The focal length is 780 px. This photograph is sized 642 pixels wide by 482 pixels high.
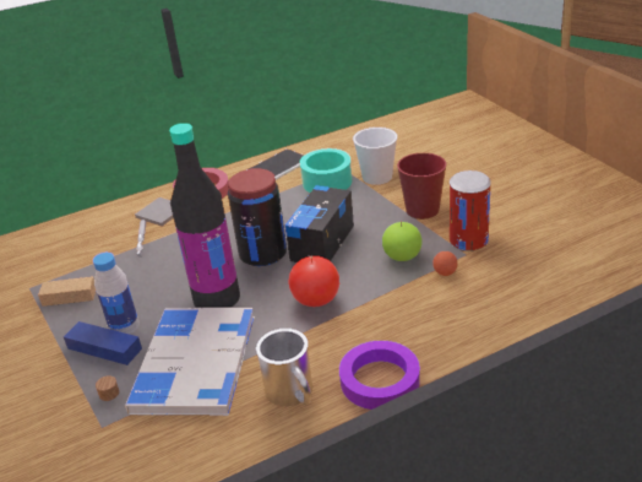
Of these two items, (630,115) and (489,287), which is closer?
(489,287)

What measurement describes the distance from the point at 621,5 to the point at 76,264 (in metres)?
1.928

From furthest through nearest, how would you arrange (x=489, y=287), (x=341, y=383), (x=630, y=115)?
1. (x=630, y=115)
2. (x=489, y=287)
3. (x=341, y=383)

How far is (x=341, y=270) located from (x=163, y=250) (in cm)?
32.7

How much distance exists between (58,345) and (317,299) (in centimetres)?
40.2

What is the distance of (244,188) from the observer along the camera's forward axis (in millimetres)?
1244

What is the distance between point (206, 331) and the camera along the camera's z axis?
1.163m

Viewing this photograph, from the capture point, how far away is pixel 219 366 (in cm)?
109.9

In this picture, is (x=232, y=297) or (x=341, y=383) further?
(x=232, y=297)

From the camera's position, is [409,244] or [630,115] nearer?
[409,244]

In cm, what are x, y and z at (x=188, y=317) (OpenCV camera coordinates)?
(-20.3, 11.6, 119.6)

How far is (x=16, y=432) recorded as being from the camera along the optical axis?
1057 millimetres

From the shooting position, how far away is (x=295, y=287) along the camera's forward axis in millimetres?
1183

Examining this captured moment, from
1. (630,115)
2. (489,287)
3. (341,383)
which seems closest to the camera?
(341,383)

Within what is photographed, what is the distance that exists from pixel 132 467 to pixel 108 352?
214 millimetres

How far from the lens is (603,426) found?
1.085 meters

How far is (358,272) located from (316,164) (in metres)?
0.342

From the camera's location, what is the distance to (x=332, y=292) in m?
1.187

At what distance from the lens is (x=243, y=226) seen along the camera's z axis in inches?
50.01

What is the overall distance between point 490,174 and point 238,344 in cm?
64.2

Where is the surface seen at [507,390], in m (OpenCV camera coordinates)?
(0.225, 0.180, 0.930)

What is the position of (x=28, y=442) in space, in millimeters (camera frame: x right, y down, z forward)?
(-386, 266, 1040)

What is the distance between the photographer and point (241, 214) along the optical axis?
4.121ft
